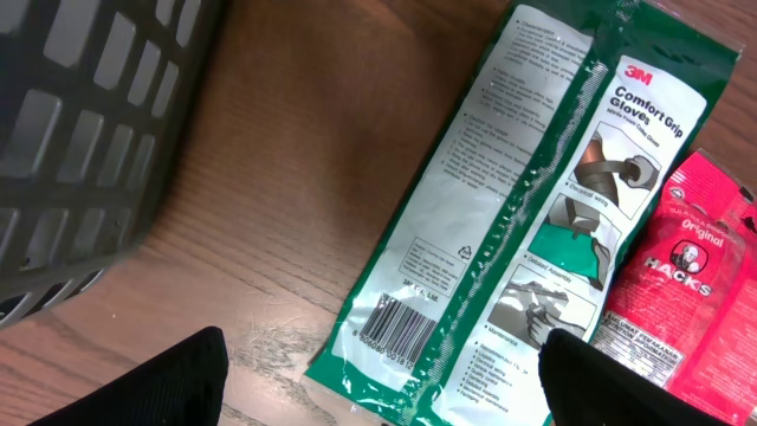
To avoid the green glove package, the gripper should sidestep left.
Direction to move the gripper sideways, toward the red snack bag at (x=677, y=331): right.
In image terms, the vertical direction the red snack bag at (x=677, y=331) must move to reach the green glove package is up.
